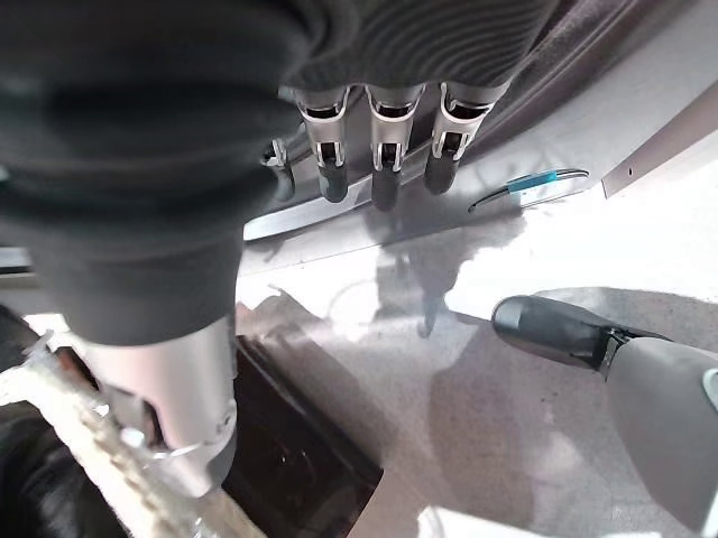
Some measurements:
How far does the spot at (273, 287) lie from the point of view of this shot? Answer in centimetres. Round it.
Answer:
around 84cm
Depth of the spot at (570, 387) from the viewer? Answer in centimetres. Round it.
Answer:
around 53cm
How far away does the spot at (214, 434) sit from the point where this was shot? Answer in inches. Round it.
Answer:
around 5in
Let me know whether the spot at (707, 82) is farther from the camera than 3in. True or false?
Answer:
true
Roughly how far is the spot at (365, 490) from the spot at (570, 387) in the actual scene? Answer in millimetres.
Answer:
around 398mm
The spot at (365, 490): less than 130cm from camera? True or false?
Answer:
true
